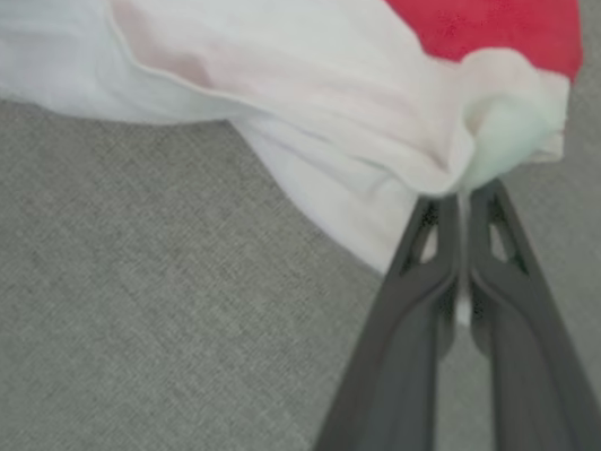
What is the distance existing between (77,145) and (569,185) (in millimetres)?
163

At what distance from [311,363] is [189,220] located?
6.2cm

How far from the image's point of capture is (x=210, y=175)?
193 mm

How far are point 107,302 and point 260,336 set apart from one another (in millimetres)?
51

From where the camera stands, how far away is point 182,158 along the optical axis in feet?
0.639

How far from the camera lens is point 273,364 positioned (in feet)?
0.653

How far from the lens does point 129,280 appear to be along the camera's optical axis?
205 millimetres

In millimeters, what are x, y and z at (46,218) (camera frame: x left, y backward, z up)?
(80, -209, 3)

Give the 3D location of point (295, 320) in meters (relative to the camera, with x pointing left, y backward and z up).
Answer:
(0.001, -0.195, -0.031)

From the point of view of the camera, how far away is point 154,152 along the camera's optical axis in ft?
0.644

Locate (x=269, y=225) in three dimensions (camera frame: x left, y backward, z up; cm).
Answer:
(0.9, -19.2, 0.0)

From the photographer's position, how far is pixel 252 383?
0.662ft

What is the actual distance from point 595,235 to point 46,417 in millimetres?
197

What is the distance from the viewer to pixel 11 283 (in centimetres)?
21.6

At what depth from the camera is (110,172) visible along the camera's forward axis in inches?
7.90

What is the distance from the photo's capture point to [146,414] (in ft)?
0.697
